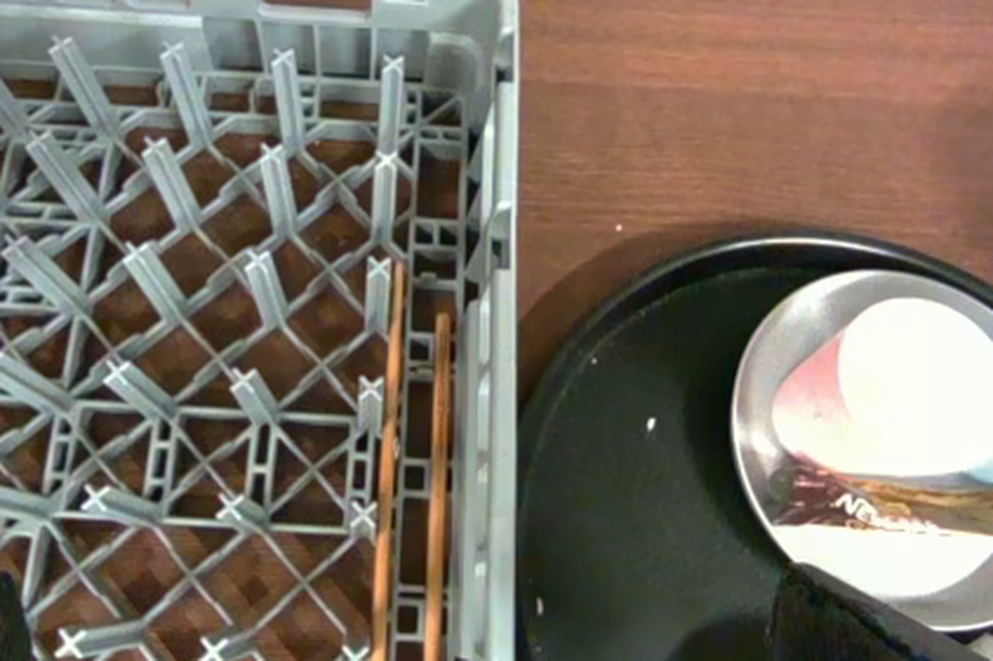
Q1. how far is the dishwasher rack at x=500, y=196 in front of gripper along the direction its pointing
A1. 26.5 centimetres from the fingertips.

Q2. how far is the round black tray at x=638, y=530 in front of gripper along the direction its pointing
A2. 23.9 centimetres from the fingertips.

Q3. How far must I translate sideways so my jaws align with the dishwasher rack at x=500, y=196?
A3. Best guess: 4.3 centimetres to the right.

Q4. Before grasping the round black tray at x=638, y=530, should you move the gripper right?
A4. yes

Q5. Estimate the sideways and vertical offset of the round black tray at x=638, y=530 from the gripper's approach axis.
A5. Move the gripper 12.2 centimetres to the right and 18.9 centimetres down.

